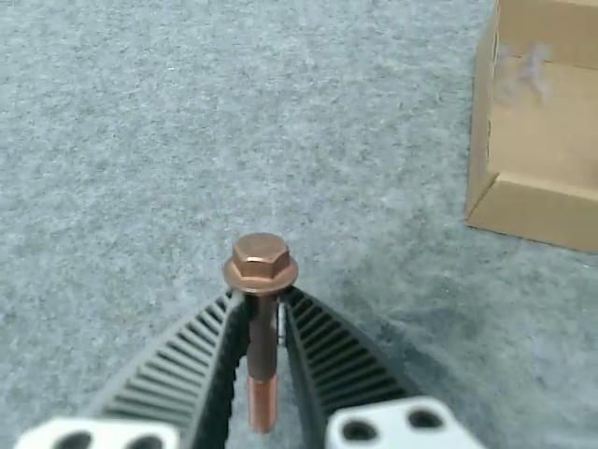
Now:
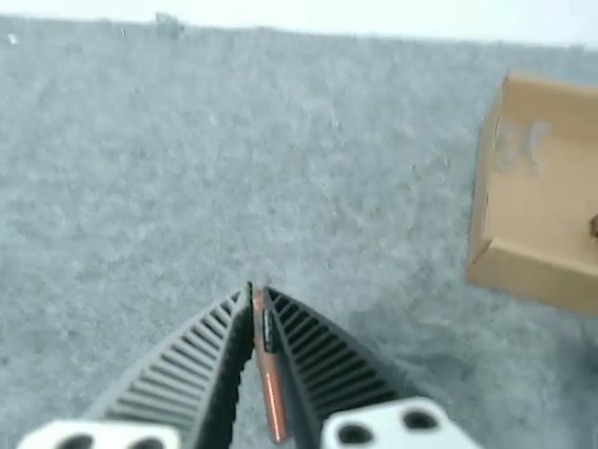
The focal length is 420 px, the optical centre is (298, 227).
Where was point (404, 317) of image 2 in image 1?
[398, 272]
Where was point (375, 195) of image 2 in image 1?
[359, 139]
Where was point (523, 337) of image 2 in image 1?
[536, 285]
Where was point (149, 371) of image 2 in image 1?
on the gripper
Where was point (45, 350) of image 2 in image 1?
out of view
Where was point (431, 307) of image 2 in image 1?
[428, 259]
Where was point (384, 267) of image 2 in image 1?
[373, 219]
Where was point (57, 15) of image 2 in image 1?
out of view
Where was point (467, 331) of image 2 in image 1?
[472, 283]
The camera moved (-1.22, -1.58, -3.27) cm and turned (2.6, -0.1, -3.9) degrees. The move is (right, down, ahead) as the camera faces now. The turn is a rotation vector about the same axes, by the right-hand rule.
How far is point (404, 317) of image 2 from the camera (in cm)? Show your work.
Match in image 1: (398, 272)
Lens distortion: small
With the camera's turn undone = (398, 272) rotated by (-2.6, 0.1, 3.9) degrees = (395, 298)
Disparity in y = 298 − 317 = -19 px
Pixels from centre = 298 − 227 = 71 px
Depth = (focal length × move down − pixels from centre × move ahead) / disparity = (420 × (-1.58) − 71 × (-3.27)) / (-19) = (-663.6 − (-232.17)) / (-19) = -431.43 / (-19) = 22.7 cm
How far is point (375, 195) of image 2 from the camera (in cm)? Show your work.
Match in image 1: (359, 139)
Lens distortion: small
With the camera's turn undone = (359, 139) rotated by (-2.6, 0.1, 3.9) degrees = (364, 163)
Disparity in y = 163 − 195 = -32 px
Pixels from centre = 163 − 227 = -64 px
Depth = (focal length × move down − pixels from centre × move ahead) / disparity = (420 × (-1.58) − (-64) × (-3.27)) / (-32) = (-663.6 − 209.28) / (-32) = -872.88 / (-32) = 27.3 cm
